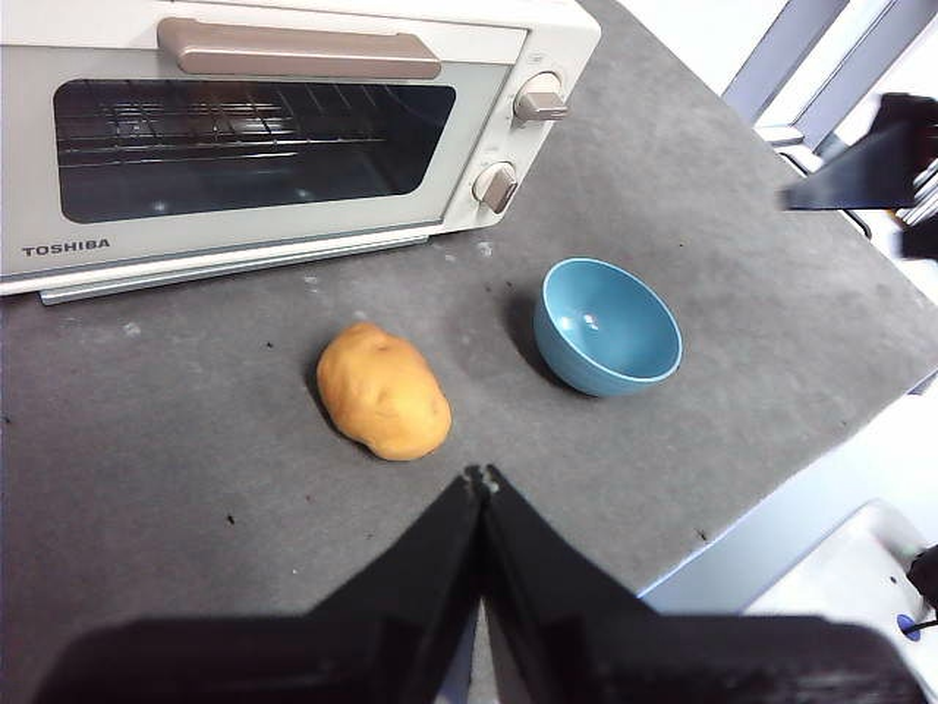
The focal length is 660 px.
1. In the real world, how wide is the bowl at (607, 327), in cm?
Maybe 12 cm.
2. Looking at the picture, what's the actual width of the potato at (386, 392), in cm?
About 7 cm.
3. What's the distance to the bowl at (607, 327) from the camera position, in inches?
The bowl at (607, 327) sits about 22 in away.
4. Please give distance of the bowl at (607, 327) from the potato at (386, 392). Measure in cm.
About 24 cm apart.
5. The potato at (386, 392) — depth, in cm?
39 cm from the camera.
